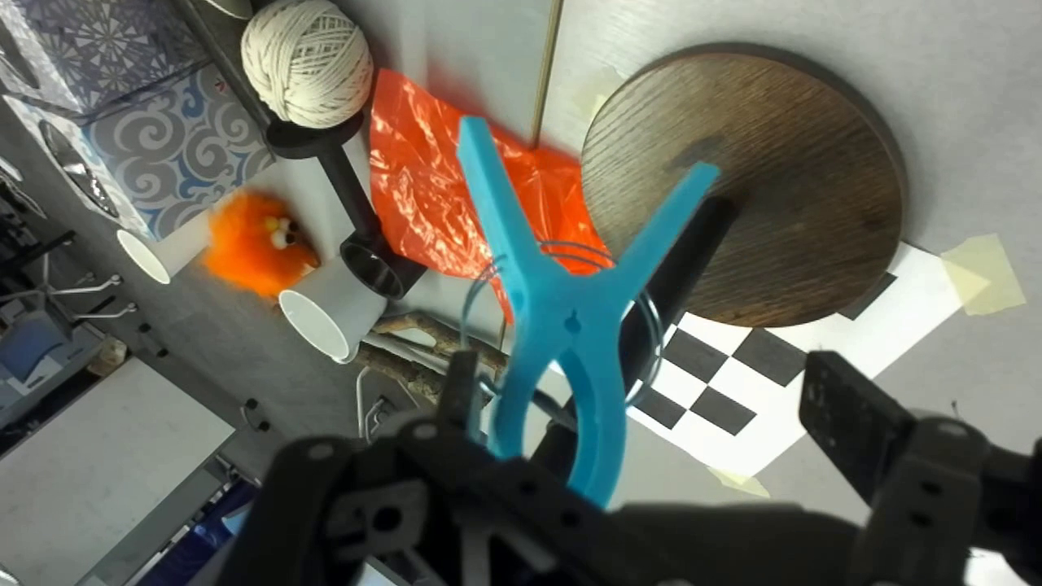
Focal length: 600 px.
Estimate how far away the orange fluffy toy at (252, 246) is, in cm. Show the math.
Actual size ≈ 9.9 cm
Opposite edges: (214, 274), (291, 219)
Size in pixels = √((291 - 214)² + (274 - 219)²) = 95 px
Depth = focal length × actual size / size in pixels = 600 × 9.9 / 95 = 62.5 cm
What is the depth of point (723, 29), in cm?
27.1
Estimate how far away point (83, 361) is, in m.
4.937
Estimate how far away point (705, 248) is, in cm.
29.8
